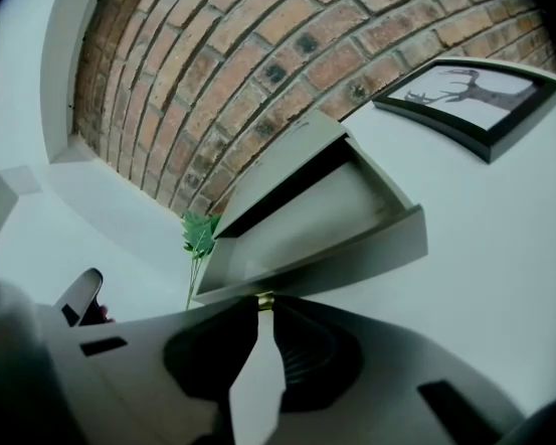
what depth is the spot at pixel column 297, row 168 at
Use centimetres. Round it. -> 15 cm.
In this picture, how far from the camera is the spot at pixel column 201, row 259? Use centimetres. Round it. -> 37 cm.
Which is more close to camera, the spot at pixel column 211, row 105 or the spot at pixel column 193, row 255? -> The spot at pixel column 211, row 105.
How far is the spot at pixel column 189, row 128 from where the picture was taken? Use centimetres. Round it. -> 27 cm.
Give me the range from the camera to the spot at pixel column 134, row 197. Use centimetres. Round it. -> 38 cm.
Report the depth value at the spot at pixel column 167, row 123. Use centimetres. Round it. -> 26 cm.
